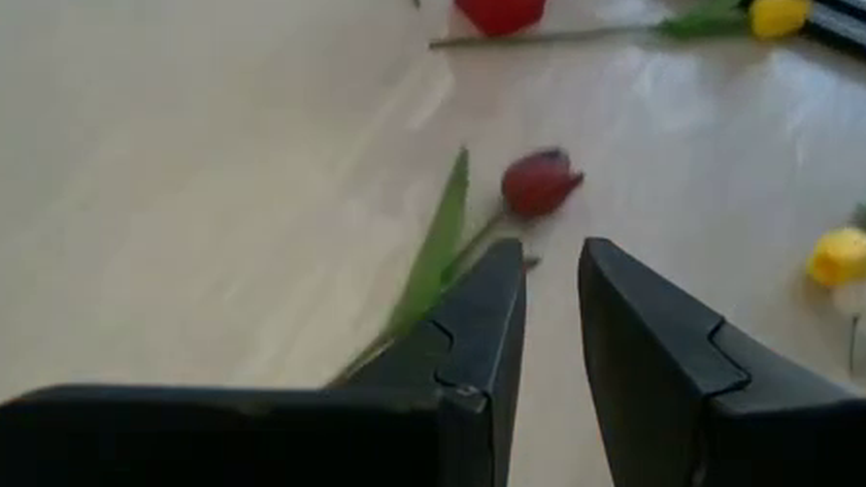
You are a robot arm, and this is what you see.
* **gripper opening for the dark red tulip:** 5 centimeters.
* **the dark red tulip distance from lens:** 37 centimeters.
